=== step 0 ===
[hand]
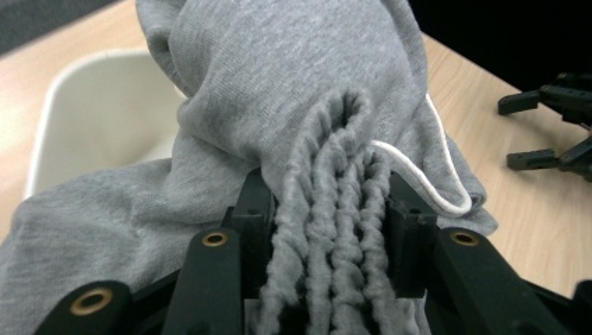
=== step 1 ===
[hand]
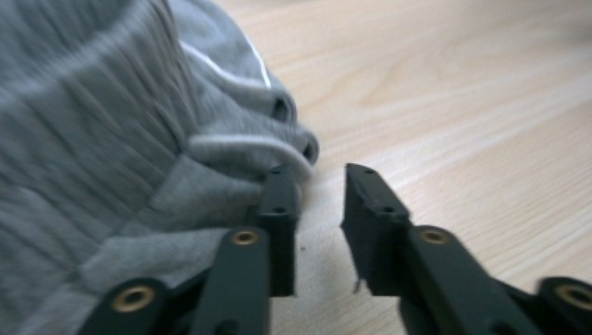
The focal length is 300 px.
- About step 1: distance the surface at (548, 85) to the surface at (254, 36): 19 cm
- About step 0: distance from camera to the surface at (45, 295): 9 cm
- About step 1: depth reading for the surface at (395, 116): 17 cm
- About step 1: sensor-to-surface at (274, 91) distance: 12 cm
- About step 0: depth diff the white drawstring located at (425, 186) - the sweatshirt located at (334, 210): 2 cm
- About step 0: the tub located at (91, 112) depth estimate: 20 cm
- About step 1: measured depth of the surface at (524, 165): 15 cm
